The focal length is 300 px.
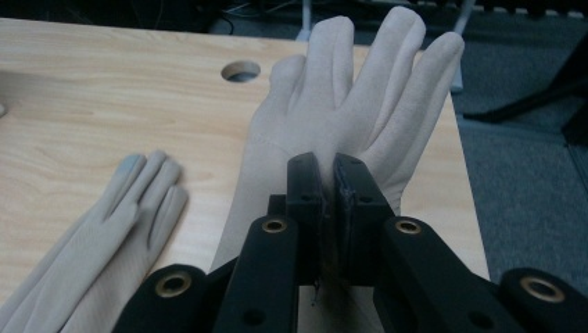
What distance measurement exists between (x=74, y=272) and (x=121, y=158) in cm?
12.1

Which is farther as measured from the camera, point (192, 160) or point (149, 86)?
point (149, 86)

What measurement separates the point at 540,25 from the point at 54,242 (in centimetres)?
230.6

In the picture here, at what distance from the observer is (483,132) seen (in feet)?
3.775

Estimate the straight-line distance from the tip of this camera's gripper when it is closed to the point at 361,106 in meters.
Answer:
0.042

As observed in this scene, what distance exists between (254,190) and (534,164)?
1.272 meters

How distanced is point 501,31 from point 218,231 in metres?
2.017

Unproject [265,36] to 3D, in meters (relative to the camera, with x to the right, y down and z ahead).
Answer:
(-0.153, -0.709, 1.647)

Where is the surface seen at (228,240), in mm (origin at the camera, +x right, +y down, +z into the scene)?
(-25, 29, 117)

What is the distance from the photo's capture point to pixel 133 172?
0.841 ft

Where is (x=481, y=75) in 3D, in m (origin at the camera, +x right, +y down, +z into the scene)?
(0.865, -0.416, 1.373)

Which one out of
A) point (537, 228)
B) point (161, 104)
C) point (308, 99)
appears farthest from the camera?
point (537, 228)

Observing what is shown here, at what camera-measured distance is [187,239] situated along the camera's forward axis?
233 millimetres

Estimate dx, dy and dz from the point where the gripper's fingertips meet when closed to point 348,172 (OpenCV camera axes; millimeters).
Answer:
(8, -5, -22)

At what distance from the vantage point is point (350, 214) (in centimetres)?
7.5

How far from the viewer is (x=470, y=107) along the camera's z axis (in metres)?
1.228

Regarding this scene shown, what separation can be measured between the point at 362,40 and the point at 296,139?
167.6 centimetres

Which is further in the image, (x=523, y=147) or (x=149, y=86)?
(x=523, y=147)

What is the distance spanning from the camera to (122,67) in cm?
39.3

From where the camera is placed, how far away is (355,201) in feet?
0.246

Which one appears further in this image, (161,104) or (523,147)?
(523,147)

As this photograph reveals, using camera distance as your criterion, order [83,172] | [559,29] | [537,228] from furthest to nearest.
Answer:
[559,29], [537,228], [83,172]

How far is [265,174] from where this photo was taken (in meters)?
0.118

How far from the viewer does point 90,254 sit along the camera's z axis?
7.89 inches

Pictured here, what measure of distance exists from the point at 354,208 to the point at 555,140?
1436 millimetres

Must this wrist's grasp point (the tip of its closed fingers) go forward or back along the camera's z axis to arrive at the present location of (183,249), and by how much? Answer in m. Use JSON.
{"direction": "forward", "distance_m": 0.116}

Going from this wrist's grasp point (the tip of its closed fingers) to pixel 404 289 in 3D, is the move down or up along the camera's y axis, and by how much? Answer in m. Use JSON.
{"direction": "down", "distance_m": 0.017}
